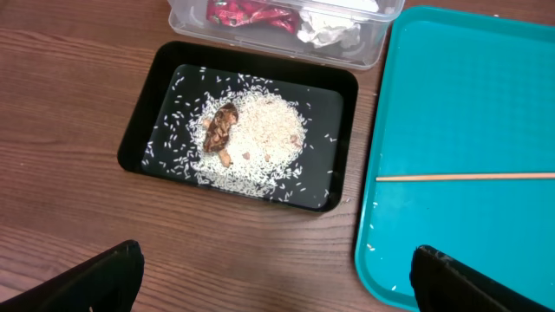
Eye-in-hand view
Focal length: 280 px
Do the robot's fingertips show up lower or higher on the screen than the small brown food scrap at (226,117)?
lower

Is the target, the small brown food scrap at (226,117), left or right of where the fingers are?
left

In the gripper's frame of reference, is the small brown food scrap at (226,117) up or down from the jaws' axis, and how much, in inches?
down 1.7 inches

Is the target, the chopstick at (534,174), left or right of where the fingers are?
right

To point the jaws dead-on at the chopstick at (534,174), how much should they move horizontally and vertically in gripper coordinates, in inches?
right 12.7 inches / down 4.0 inches

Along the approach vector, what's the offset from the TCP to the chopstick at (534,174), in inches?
~9.3 inches

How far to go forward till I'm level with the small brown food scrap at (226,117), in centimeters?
~28.1 centimeters

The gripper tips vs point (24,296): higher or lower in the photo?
higher

